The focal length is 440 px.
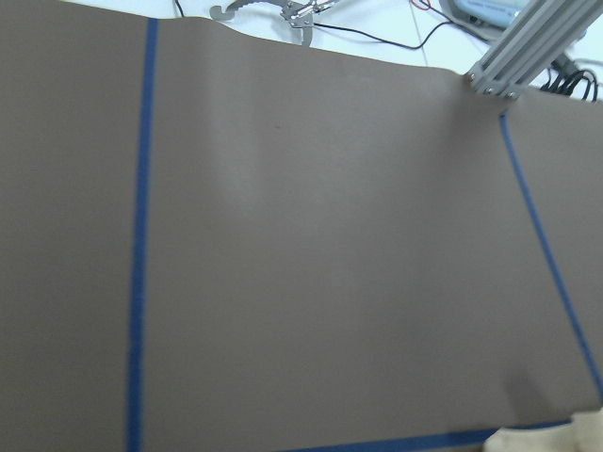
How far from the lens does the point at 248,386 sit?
334 mm

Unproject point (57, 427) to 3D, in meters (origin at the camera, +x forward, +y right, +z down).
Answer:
(0.304, -0.170, 0.139)

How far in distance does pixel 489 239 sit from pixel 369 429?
0.707ft

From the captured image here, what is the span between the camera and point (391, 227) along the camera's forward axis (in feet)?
1.373

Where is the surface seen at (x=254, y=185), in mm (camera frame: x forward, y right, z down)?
(418, -45, -42)

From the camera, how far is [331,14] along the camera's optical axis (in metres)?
0.716

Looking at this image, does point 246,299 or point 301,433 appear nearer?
point 301,433

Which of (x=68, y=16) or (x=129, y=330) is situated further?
(x=68, y=16)

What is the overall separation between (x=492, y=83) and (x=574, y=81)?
0.152 metres

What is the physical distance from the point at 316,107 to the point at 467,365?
0.968ft

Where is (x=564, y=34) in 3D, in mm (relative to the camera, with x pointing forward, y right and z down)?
(452, 273, -202)

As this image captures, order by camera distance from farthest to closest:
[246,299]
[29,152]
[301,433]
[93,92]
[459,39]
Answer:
[459,39] → [93,92] → [29,152] → [246,299] → [301,433]

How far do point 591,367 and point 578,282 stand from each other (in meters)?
0.082

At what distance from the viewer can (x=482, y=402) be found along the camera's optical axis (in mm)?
353

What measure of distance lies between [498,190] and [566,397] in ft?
0.671

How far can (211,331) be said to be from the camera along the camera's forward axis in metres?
0.349

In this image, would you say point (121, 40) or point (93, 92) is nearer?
point (93, 92)

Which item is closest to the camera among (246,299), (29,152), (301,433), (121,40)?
(301,433)

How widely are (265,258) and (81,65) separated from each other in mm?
283

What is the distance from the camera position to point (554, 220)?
44.9cm

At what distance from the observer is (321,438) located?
325 millimetres

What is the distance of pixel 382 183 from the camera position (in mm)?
441

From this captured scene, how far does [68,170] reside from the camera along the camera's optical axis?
394mm
